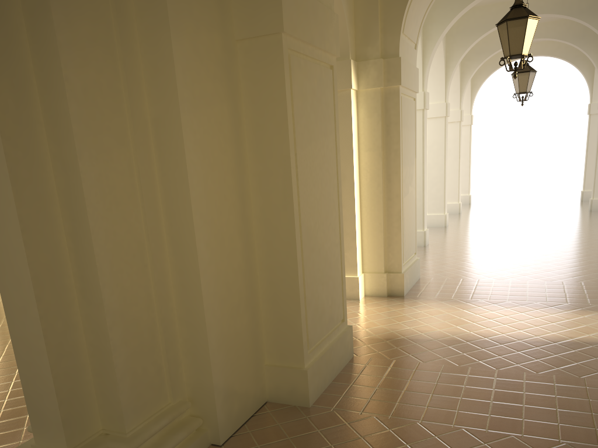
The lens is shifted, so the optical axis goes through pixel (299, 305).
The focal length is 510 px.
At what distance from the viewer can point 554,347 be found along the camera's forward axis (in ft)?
21.3

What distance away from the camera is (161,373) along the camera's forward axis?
4.42m

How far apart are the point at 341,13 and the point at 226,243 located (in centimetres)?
527

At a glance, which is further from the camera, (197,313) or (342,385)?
(342,385)

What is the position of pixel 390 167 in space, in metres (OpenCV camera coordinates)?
(1.58, -2.38, 8.80)

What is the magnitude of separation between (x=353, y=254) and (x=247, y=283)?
4382 mm

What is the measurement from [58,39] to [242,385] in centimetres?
320

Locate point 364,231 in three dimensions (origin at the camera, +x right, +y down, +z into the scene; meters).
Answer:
(1.17, -1.34, 9.20)

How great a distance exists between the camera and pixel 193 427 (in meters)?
4.57

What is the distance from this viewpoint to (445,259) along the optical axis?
12242 mm

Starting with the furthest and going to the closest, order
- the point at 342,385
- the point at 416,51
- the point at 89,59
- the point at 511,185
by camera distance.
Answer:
the point at 511,185
the point at 416,51
the point at 342,385
the point at 89,59

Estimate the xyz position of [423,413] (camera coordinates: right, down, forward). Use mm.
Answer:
(1235, 1075, 5066)

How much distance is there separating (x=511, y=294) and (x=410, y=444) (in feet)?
17.6

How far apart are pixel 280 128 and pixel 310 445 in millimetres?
2913

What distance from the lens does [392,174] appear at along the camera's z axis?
29.0 feet

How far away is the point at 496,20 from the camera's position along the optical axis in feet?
50.1

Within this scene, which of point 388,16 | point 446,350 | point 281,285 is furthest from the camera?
point 388,16

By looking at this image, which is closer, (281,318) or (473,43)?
(281,318)

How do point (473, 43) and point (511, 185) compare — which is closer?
point (473, 43)

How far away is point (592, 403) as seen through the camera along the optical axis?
5044 millimetres

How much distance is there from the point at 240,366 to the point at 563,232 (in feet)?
42.9

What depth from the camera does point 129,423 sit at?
4093 millimetres

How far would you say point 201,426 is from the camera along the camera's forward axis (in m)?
4.75
